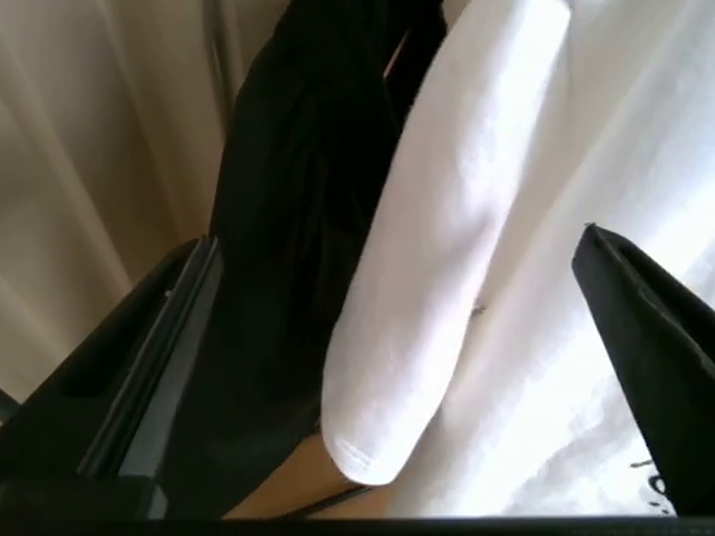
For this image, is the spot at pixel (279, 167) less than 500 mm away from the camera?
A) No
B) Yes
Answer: B)
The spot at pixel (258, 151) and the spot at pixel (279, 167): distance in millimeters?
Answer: 15 mm.
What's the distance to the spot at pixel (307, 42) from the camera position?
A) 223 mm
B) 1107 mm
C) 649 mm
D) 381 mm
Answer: A)
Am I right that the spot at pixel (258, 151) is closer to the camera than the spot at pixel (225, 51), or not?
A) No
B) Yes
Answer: B)
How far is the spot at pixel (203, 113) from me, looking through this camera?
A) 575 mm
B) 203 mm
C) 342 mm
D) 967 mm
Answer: A)
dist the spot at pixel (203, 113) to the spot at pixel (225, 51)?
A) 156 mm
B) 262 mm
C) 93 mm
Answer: C)
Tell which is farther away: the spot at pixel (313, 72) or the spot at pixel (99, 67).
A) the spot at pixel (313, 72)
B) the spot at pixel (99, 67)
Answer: B)
